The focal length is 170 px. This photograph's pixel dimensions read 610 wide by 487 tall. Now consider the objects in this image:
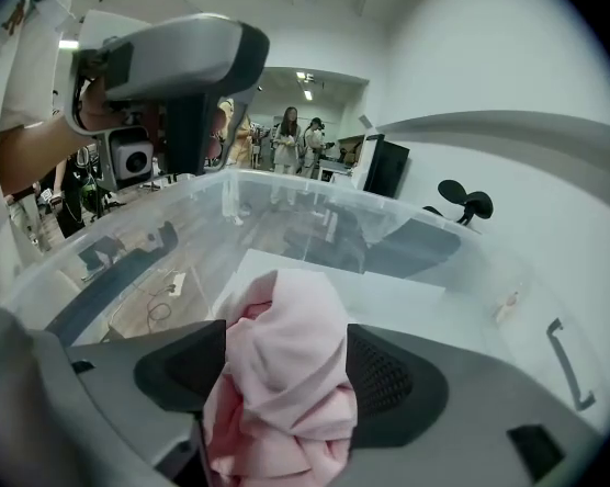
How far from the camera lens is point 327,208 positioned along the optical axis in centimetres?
22.2

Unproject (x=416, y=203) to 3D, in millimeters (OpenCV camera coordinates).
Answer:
(894, -318, 1213)

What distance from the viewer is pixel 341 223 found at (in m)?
0.231

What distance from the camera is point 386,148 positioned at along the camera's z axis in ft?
4.186

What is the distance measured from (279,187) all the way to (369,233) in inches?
5.51

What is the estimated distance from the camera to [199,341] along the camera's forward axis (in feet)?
0.183

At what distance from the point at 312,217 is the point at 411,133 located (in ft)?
5.886

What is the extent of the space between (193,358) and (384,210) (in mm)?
235

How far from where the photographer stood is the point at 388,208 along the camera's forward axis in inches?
8.13

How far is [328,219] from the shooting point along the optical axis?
0.758 feet

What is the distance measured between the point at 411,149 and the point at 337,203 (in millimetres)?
1673

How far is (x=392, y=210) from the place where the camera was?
20.7cm

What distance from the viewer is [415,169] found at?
1.262m

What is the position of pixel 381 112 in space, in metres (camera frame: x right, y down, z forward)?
(1.004, -1.647, 1.739)

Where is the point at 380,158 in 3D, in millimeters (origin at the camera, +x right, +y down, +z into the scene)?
(668, -737, 1331)

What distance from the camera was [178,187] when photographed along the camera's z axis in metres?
0.124

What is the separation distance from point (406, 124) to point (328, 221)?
1.757 meters

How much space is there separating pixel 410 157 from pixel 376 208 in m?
1.621
